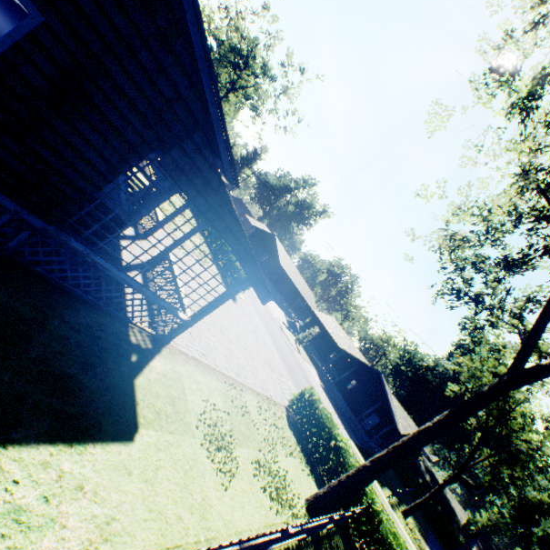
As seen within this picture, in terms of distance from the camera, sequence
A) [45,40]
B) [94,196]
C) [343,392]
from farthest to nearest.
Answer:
[343,392] > [94,196] > [45,40]

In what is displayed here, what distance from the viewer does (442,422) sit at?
391 inches

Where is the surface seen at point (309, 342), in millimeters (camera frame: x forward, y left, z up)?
(46848, -5595, -10904)

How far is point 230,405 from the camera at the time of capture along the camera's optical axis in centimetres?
1018

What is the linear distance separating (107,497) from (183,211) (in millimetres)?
10595

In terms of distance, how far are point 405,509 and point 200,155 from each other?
3572 cm

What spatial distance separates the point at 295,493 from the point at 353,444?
67.2ft

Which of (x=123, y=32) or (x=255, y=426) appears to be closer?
(x=123, y=32)

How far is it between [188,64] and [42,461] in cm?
644

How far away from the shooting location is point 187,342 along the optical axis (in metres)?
10.3

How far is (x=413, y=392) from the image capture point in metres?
51.3

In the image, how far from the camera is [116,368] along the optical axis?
6424 millimetres

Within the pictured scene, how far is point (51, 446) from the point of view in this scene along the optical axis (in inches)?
167

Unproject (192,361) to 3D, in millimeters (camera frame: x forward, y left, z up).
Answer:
(9734, 2763, -2895)

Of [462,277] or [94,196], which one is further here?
[462,277]

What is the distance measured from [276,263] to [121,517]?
45670 millimetres

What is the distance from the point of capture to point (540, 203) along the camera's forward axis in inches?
553

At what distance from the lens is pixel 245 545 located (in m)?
4.78

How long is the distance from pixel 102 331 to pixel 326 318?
45421mm

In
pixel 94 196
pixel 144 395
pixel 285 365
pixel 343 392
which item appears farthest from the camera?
pixel 343 392

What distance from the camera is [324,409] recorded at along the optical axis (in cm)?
1525

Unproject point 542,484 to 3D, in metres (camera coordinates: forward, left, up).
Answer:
(57.63, -53.85, -42.16)

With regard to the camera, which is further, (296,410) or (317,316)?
(317,316)
